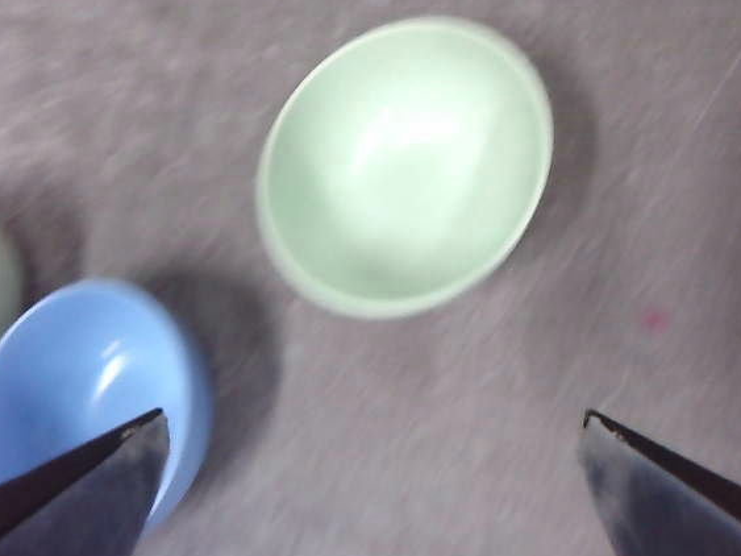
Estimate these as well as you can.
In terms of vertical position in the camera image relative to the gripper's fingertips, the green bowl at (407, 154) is further up.
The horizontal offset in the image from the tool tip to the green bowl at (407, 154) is 1.7 cm to the right.
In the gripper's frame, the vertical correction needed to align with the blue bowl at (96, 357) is 8.0 cm down.
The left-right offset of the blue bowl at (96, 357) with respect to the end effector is 16.4 cm to the left.
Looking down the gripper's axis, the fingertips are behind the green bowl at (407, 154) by 21.9 cm.
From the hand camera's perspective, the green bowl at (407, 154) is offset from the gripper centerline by 3.4 cm up.
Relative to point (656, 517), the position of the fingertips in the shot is higher.
